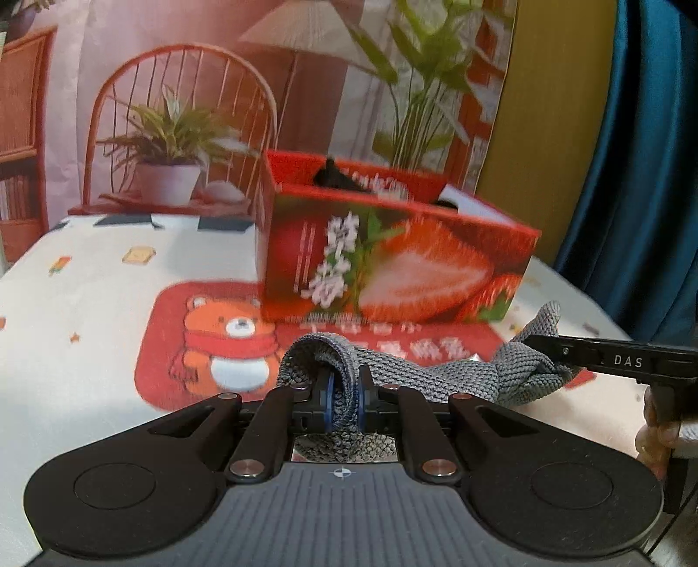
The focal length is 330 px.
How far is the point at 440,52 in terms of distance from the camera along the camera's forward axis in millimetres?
545

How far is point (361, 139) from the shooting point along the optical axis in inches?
24.47

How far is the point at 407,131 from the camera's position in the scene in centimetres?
63.3

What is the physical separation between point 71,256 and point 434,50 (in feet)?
2.445

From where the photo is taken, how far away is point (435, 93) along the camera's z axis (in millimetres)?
596

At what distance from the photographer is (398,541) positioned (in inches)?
1.62

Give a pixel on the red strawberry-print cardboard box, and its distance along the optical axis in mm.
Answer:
(392, 261), 290 mm

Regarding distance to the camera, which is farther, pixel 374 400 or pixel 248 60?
pixel 248 60

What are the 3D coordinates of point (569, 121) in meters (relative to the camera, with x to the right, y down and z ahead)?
(0.555, -0.430, 0.604)

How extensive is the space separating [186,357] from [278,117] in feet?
1.646

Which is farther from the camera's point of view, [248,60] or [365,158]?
[365,158]

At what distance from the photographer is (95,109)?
0.424 meters

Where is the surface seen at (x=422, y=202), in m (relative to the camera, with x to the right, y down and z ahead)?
(0.117, -0.145, 0.501)

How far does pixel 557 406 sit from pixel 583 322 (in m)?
0.254

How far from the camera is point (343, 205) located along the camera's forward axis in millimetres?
249

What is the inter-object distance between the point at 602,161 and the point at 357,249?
719mm

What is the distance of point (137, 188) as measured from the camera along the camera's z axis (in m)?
0.544

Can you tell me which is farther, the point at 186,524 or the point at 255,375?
the point at 255,375
